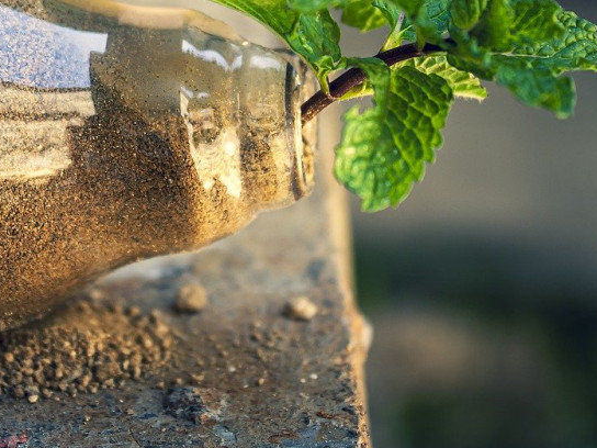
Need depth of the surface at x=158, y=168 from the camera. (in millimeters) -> 274 millimeters.
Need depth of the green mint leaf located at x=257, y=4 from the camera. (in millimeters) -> 276 millimeters.
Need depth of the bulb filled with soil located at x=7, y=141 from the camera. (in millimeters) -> 269 millimeters.
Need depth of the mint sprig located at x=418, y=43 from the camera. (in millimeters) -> 269 millimeters.
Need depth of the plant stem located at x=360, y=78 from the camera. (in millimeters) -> 277 millimeters.
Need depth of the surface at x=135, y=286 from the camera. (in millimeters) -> 326 millimeters.
